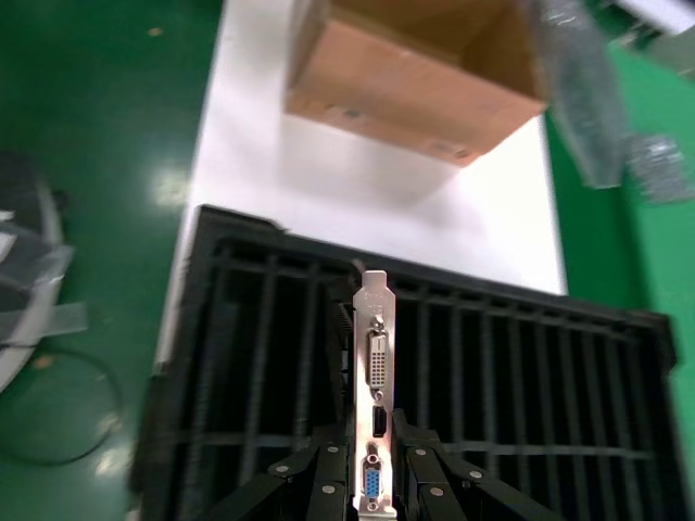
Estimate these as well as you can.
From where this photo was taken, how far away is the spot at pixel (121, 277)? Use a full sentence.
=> Measured from the camera, the spot at pixel (121, 277) is 1060 millimeters away.
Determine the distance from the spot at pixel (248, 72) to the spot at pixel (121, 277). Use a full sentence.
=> The spot at pixel (121, 277) lies at a distance from the spot at pixel (248, 72) of about 718 millimeters.
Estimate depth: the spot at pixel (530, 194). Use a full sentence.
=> Relative to the camera, the spot at pixel (530, 194) sits at a depth of 738 millimeters.
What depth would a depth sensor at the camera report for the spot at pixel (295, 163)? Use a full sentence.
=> The camera is separated from the spot at pixel (295, 163) by 562 millimeters.
